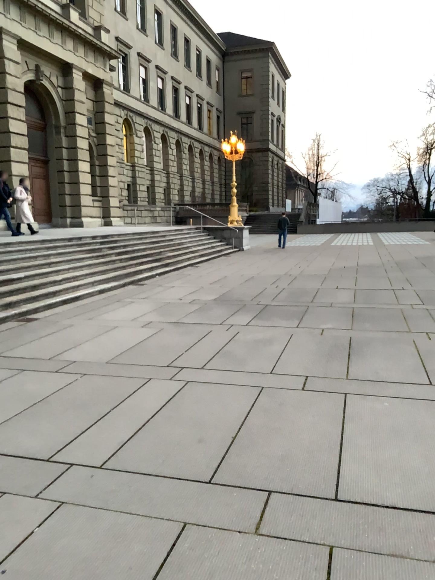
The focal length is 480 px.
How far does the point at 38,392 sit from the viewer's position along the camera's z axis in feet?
14.8

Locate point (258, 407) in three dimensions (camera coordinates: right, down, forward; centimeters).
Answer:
(35, 104, 404)

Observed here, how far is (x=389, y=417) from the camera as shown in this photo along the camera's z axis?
3771mm

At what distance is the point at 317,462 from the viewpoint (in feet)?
10.2

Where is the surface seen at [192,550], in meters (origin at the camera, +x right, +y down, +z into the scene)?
(-0.12, 1.28, 2.32)

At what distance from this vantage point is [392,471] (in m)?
2.98

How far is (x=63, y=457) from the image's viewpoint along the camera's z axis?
3.24 meters

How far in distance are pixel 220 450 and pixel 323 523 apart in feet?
3.17

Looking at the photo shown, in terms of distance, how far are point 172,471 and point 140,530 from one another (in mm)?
581

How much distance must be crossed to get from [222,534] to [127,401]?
2.01 m

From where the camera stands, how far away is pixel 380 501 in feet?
8.79

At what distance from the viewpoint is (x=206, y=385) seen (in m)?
4.62

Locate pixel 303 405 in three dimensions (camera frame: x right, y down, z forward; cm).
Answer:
(73, 102, 405)

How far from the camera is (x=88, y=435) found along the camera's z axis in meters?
3.58

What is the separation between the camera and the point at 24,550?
7.75ft
